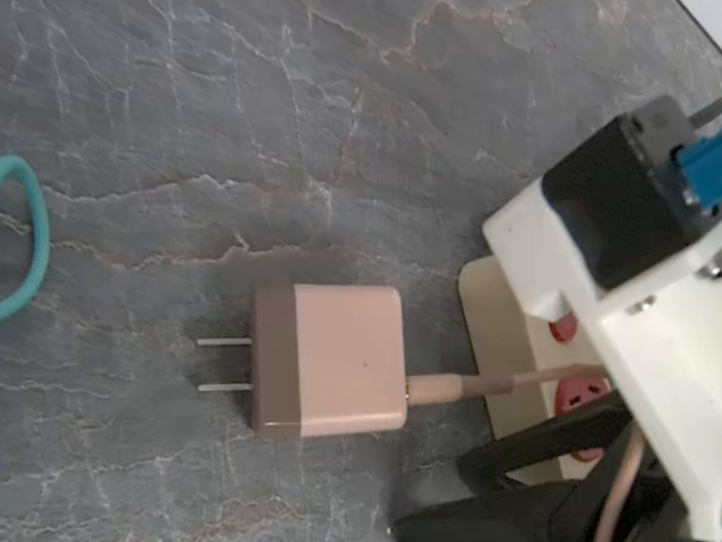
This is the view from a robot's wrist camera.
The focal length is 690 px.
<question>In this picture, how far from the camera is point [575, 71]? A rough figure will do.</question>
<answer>Depth: 372 mm.</answer>
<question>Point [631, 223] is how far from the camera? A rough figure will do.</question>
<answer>I'd estimate 157 mm.</answer>
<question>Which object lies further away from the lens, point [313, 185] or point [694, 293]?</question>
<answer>The farther one is point [313, 185].</answer>
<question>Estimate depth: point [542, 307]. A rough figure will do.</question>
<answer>It's 174 mm away.</answer>
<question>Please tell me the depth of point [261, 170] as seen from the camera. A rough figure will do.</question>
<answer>That's 234 mm.</answer>
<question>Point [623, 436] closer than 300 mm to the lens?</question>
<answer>yes</answer>
